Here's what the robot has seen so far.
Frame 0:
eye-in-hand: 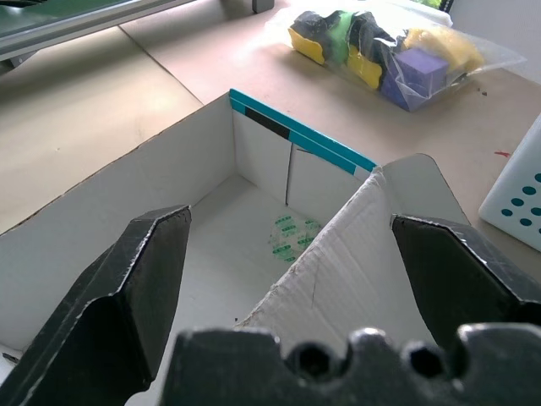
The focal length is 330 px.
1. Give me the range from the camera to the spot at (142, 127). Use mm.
~370mm
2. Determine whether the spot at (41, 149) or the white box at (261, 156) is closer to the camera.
the white box at (261, 156)
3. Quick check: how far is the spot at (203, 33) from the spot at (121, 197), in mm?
~366mm
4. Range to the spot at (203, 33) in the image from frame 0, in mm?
~498mm
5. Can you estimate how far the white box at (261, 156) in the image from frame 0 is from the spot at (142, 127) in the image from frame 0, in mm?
~163mm
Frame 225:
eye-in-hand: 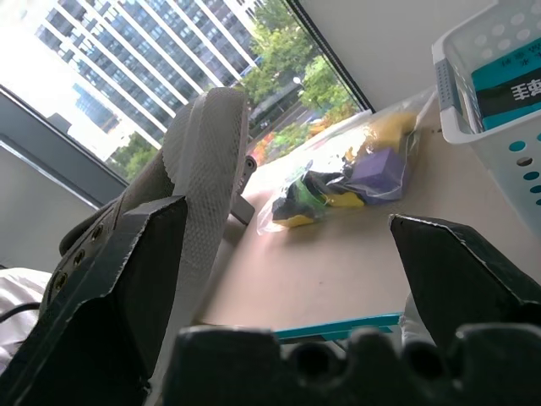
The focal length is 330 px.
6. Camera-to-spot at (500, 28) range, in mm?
~301mm
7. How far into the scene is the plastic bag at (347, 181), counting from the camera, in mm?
~441mm
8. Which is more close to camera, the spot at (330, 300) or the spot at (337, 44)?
the spot at (330, 300)
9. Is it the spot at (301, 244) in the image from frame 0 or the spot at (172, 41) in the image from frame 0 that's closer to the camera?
the spot at (301, 244) in the image from frame 0
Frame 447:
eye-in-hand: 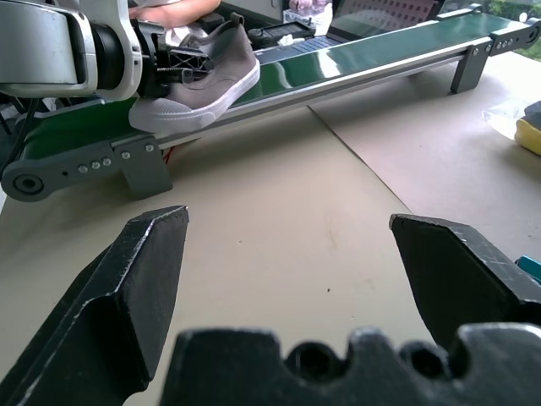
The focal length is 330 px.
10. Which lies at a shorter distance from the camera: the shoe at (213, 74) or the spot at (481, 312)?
the spot at (481, 312)
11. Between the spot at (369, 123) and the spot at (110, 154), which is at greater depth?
the spot at (369, 123)
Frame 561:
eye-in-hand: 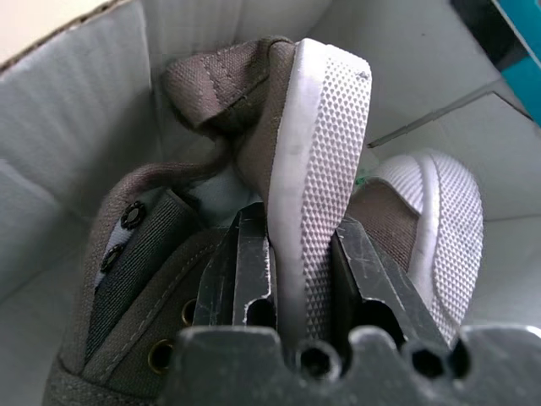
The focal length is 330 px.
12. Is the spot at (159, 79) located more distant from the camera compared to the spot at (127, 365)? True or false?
true
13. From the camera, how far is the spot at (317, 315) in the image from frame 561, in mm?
~70mm
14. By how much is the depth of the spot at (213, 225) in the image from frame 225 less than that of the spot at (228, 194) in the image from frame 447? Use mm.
237mm
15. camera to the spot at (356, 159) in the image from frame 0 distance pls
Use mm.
~223mm
